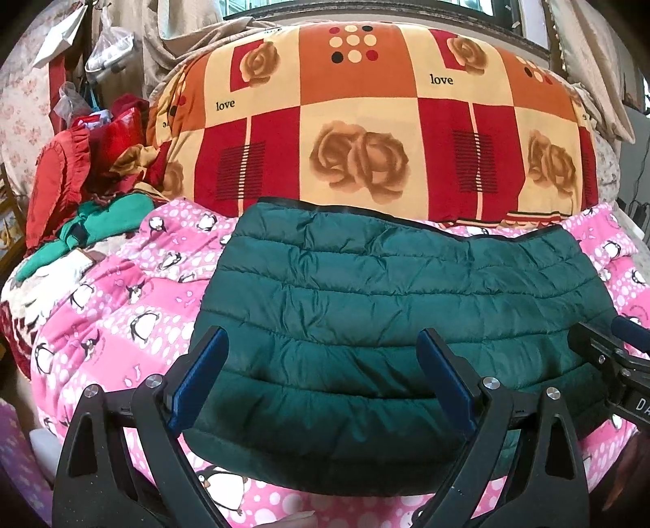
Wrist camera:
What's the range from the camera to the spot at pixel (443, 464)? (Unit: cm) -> From where the picture was taken, the spot at pixel (443, 464) is about 9.9 centimeters away.
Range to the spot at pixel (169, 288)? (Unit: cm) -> Looking through the camera, the spot at pixel (169, 288) is about 34.0 centimeters away.
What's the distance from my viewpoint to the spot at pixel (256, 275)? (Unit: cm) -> The range from the camera to the spot at pixel (256, 275) is 20.2 centimeters.
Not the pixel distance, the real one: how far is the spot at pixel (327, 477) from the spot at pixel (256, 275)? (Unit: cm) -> Measured in 3D, the distance from the spot at pixel (327, 477) to the spot at pixel (256, 275) is 16.0 centimeters.
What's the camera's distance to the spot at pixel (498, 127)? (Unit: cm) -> From where the picture was taken, the spot at pixel (498, 127) is about 39.7 centimeters away.
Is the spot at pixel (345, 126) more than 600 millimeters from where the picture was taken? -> nope
